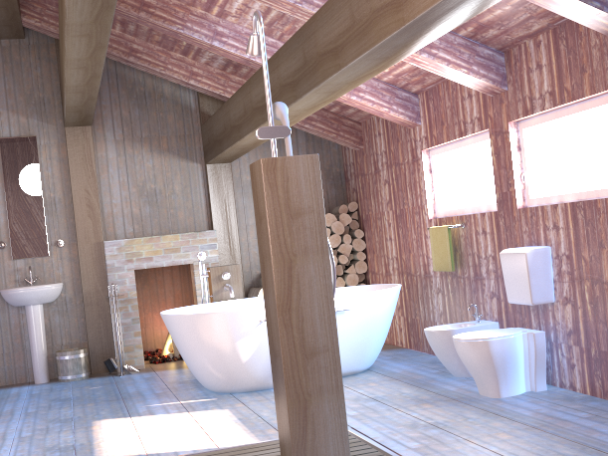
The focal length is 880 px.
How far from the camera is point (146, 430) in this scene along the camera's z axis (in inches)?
222

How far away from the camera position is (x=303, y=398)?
374 cm

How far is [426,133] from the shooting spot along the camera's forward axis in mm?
7300

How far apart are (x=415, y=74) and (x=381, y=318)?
1.92 metres

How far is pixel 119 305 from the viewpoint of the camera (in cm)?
869

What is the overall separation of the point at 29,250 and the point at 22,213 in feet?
1.21

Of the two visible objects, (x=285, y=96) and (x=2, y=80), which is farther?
(x=2, y=80)

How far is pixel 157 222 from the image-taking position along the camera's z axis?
903 cm

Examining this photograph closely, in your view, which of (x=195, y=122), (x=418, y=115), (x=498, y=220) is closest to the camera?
(x=498, y=220)

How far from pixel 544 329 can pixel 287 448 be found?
99.8 inches

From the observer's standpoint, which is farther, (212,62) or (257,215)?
(212,62)

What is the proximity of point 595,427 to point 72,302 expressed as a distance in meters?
5.73

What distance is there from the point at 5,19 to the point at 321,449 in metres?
5.82

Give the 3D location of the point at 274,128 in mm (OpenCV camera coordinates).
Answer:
(-136, -451, 4035)

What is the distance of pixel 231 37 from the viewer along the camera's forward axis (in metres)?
7.02

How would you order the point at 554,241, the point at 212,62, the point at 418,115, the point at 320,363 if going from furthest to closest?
1. the point at 212,62
2. the point at 418,115
3. the point at 554,241
4. the point at 320,363

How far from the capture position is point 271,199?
3741mm

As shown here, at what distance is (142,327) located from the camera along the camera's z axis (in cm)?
1011

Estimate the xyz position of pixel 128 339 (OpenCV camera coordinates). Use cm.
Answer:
(-173, 110, 871)

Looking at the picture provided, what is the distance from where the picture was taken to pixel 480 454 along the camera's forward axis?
422 centimetres

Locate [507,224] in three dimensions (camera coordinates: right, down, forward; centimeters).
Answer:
(140, -2, 608)

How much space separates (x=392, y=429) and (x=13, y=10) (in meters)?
5.14

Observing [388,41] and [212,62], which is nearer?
[388,41]
